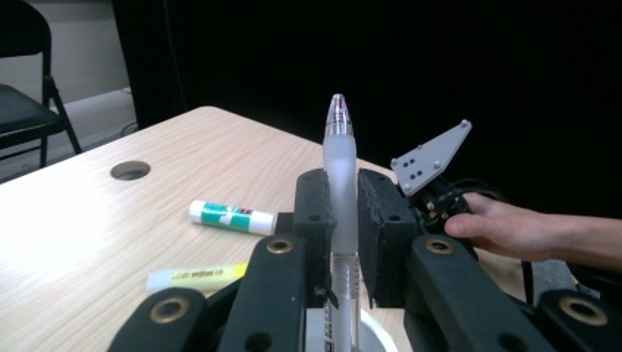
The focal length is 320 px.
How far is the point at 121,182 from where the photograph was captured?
0.420 m

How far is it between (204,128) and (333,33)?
508mm

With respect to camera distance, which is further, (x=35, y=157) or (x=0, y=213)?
(x=35, y=157)

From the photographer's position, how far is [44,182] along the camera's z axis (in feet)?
1.307

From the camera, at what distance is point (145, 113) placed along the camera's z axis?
1387 millimetres

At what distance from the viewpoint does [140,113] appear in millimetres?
1369

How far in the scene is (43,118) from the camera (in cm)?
95.9

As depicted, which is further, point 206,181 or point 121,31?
point 121,31

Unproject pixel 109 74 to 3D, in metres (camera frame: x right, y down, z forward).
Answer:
(-0.983, -0.498, 1.537)

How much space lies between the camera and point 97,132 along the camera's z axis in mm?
1589

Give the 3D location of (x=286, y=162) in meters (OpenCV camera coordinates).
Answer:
(-0.040, -0.023, 0.521)

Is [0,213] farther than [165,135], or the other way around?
[165,135]

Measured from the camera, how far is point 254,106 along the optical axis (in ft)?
3.805

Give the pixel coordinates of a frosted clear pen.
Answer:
[339,138]

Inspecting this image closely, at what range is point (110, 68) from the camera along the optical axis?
153.1 cm

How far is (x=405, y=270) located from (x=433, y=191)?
0.241m

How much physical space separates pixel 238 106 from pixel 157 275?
3.237 ft

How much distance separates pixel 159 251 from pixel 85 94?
5.013 feet
